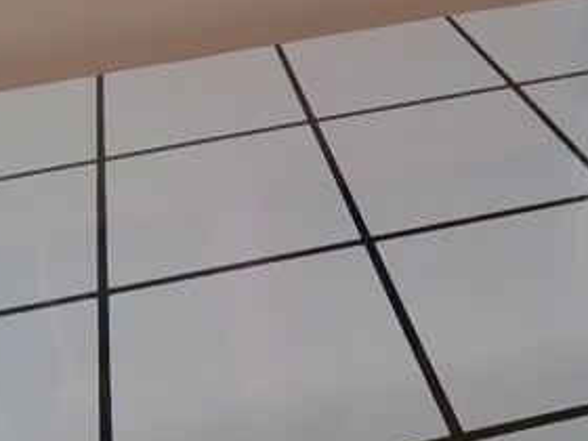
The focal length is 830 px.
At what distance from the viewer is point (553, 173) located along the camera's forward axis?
1.122 feet

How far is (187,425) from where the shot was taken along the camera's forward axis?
0.25 metres

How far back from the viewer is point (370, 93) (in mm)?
417

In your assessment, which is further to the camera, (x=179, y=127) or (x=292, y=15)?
(x=292, y=15)

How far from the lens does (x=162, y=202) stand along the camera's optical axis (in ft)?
1.15

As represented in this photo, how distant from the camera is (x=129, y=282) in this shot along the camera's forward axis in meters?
0.31

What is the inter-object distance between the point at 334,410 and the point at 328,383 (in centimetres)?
1.2

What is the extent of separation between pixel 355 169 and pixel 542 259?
96 millimetres

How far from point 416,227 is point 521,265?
4.4 centimetres

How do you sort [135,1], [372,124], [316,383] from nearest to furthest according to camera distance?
[316,383] < [372,124] < [135,1]

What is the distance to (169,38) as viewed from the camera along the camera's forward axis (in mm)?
481

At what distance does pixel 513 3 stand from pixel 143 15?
22.0 centimetres

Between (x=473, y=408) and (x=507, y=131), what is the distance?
167mm

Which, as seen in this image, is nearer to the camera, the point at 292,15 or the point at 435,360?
the point at 435,360

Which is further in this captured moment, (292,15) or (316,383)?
(292,15)

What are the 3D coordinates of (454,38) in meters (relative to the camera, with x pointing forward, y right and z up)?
(0.462, 0.089, 0.099)

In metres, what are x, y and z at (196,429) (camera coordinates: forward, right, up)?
(0.245, -0.029, -0.063)

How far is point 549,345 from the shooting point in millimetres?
260

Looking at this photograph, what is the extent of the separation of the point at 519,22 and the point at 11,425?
13.91 inches

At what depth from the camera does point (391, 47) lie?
459 mm

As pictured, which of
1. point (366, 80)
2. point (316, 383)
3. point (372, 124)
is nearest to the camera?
point (316, 383)

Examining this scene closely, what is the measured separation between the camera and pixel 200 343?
277 mm

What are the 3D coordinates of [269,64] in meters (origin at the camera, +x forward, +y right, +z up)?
(0.456, -0.013, 0.084)
